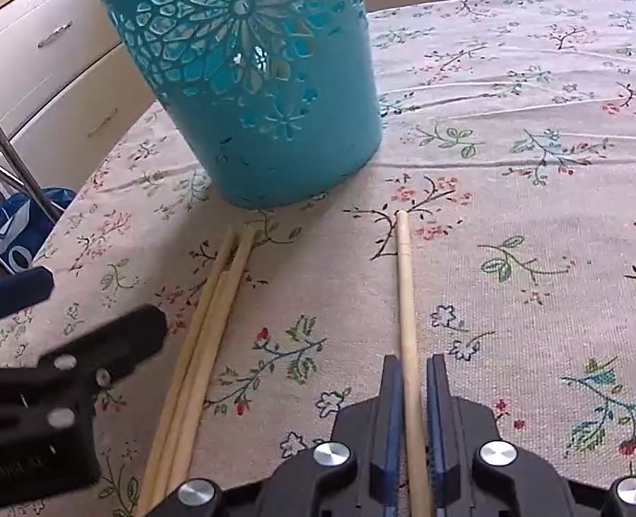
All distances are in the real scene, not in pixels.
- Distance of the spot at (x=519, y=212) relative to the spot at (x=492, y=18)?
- approx 0.251 m
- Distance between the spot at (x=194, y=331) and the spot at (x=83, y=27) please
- Somewhere around 1.367 m.
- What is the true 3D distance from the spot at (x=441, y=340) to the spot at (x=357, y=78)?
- It's about 0.125 m.
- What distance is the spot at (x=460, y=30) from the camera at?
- Its depth is about 0.308 m.
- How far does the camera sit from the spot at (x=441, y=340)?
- Its depth is about 0.134 m.
